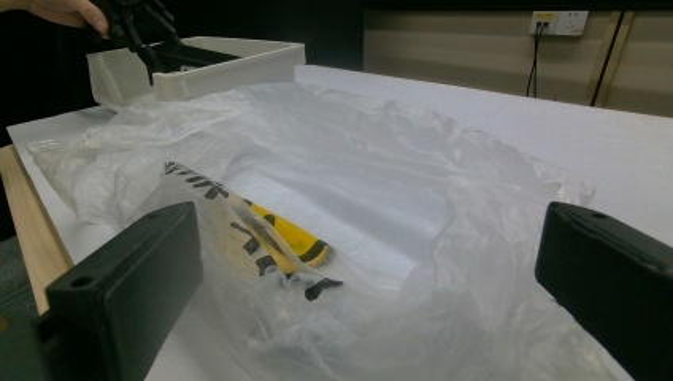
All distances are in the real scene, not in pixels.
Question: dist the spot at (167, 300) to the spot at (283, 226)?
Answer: 13.1 centimetres.

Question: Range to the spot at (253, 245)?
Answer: 16.5 centimetres.

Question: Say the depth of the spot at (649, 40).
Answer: 112.8 centimetres.

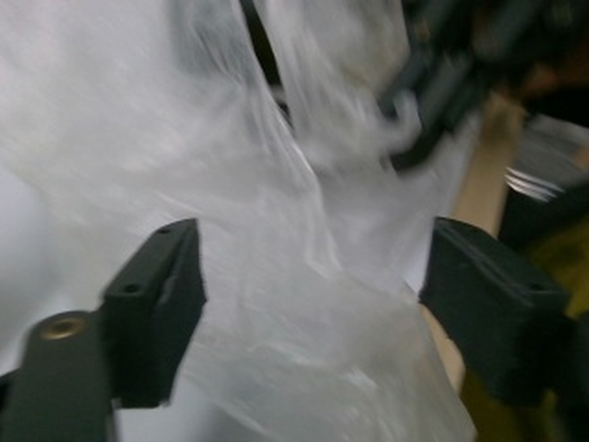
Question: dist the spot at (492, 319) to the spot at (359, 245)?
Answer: 10.4 centimetres.

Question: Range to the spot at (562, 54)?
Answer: 13.8 centimetres.

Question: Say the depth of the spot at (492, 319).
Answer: 7.2 centimetres.

